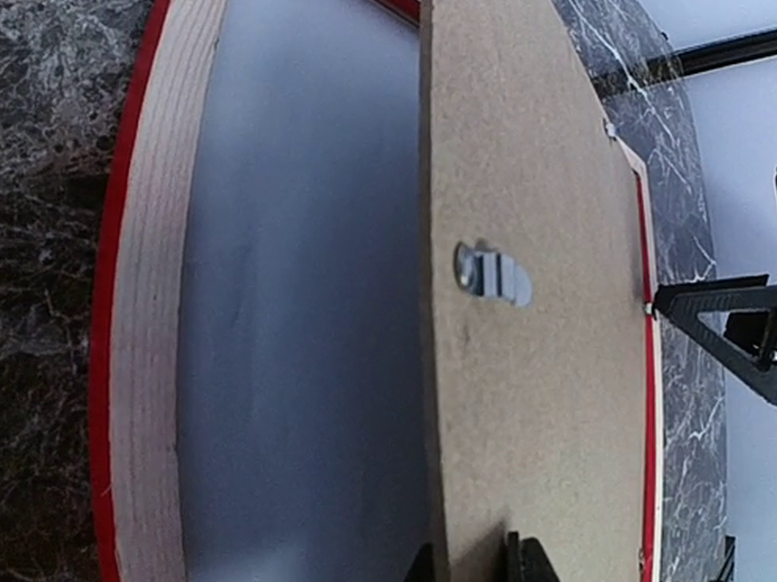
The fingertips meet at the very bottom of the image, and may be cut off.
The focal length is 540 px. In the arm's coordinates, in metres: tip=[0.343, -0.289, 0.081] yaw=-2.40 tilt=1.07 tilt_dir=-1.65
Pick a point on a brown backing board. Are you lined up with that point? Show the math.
Brown backing board: pixel (537, 388)
Where the gripper would land if it went straight down: (279, 509)
Offset right in the picture ≈ 0.023 m
Offset up in the picture ≈ 0.034 m
Picture right, in the arm's axes = (cos(yaw), sin(yaw)) = (cos(-2.40), sin(-2.40)) = (-0.737, -0.675)
Picture up, in the arm's axes = (-sin(yaw), cos(yaw)) = (0.675, -0.737)
Move = offset right · picture right + offset up · picture up = 0.023 · (-0.737, -0.675) + 0.034 · (0.675, -0.737) = (0.006, -0.041) m
Goal = tip + move = (0.343, -0.289) + (0.006, -0.041) = (0.349, -0.330) m
Length of the move = √(0.006² + (-0.041)²) = 0.041 m
Lined up (within 0.02 m)? 0.041 ≥ 0.02, so no
